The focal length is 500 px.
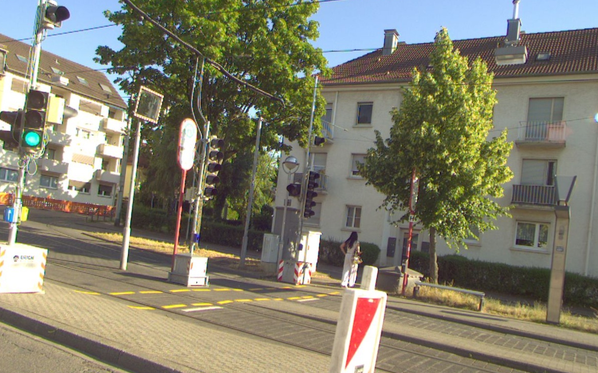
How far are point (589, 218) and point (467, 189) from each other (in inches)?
483

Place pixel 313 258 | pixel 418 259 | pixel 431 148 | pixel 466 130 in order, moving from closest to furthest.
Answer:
pixel 466 130 < pixel 431 148 < pixel 313 258 < pixel 418 259

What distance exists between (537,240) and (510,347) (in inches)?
651

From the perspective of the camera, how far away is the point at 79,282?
31.5ft

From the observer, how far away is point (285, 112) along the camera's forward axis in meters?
19.9

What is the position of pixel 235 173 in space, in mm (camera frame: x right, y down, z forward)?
(-5108, -1010, 40104)

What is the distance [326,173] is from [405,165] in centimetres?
1539

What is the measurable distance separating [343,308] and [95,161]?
4918cm

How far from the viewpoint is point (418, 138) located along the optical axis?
44.8 feet

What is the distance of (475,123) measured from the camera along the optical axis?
13466mm

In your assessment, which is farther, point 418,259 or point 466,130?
point 418,259

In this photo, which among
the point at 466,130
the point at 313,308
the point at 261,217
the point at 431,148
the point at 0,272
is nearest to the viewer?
the point at 0,272

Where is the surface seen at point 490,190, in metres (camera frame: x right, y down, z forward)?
(5.70, 0.14, 15.22)

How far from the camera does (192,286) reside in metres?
11.2

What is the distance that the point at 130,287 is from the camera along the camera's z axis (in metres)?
9.95

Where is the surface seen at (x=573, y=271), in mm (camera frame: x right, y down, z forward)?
(12487, 3744, 23114)

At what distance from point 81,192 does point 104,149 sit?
201 inches

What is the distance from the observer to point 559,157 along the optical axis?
79.0 feet

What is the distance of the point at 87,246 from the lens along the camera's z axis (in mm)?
17970

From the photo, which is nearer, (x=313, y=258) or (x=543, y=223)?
(x=313, y=258)

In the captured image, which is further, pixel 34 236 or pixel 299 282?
pixel 34 236

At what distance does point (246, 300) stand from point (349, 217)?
19.2 metres

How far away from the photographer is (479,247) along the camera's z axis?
2517 centimetres
